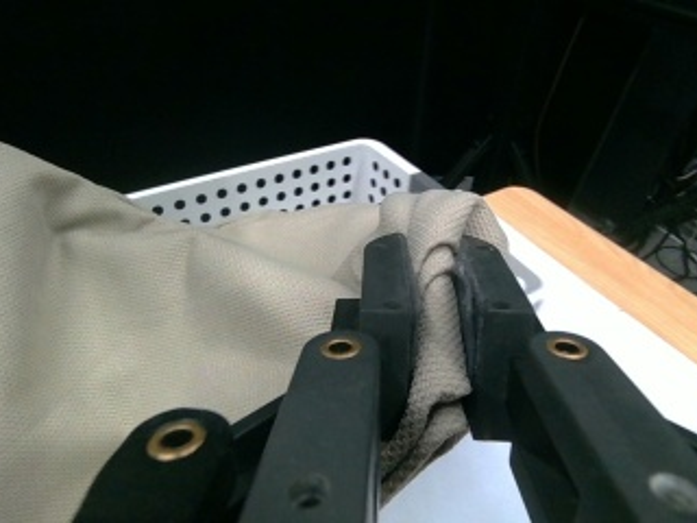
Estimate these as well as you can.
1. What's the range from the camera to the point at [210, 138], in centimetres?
98.4
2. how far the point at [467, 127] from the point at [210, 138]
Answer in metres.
0.764
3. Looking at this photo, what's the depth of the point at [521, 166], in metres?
1.354
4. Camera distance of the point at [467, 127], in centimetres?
138.6
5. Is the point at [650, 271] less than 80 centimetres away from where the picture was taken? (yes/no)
yes
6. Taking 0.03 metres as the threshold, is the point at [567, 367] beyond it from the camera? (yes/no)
yes
